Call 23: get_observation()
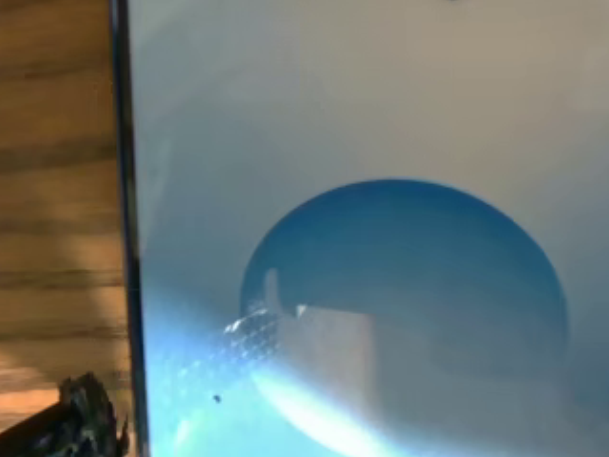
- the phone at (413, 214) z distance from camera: 7.7 cm
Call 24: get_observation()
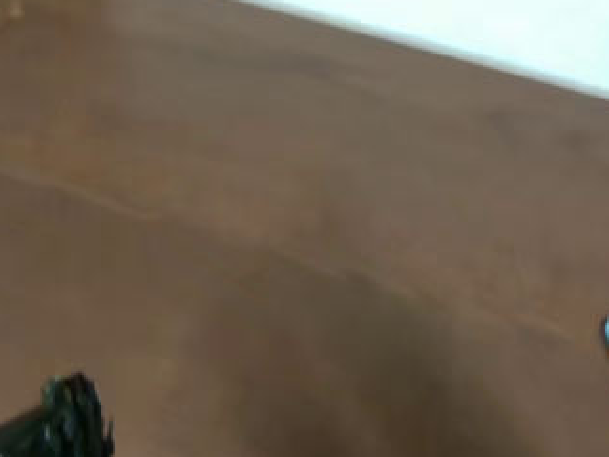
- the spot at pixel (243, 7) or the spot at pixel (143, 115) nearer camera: the spot at pixel (143, 115)
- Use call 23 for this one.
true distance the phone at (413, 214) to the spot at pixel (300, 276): 1.8 cm
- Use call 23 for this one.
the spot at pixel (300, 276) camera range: 8.4 cm
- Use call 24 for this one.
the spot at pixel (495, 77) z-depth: 66.9 cm
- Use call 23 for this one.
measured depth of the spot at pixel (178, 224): 8.5 cm
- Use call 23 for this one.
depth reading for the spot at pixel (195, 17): 7.4 cm
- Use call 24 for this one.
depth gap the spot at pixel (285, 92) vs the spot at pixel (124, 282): 15.7 cm
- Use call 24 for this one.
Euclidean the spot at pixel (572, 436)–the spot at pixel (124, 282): 33.7 cm
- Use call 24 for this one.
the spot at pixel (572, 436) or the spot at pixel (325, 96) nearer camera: the spot at pixel (572, 436)
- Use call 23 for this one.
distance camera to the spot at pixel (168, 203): 8.4 cm
